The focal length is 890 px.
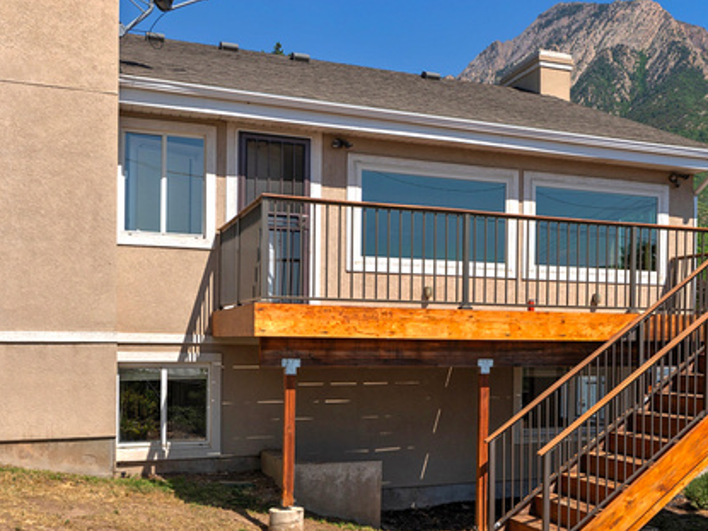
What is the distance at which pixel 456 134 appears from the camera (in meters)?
12.6

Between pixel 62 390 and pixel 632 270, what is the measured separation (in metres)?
7.04

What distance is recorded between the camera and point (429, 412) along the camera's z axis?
42.2ft

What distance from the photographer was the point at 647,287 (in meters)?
12.7

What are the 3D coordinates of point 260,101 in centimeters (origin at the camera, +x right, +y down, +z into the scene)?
(-111, -204, 1203)

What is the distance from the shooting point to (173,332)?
11.9 m

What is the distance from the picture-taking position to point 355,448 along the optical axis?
12.4 metres

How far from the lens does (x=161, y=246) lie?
11991mm

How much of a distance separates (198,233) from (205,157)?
97 centimetres

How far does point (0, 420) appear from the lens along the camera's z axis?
1109 centimetres

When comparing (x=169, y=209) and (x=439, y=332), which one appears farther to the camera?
(x=169, y=209)

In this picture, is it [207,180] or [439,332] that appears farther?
[207,180]

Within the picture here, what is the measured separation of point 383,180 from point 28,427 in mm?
5508

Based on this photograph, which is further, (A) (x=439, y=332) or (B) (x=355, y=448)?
(B) (x=355, y=448)

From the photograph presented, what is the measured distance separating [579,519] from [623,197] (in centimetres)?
657

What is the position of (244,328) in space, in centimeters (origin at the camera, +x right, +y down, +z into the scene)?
(-116, 73, 1024)

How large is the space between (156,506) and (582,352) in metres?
5.35

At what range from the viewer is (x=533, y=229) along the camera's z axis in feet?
41.9

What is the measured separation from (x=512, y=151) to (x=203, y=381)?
5387 mm

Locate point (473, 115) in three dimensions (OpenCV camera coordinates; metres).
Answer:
(1.85, -2.24, 13.63)

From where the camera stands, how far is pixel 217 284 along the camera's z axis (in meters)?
12.0
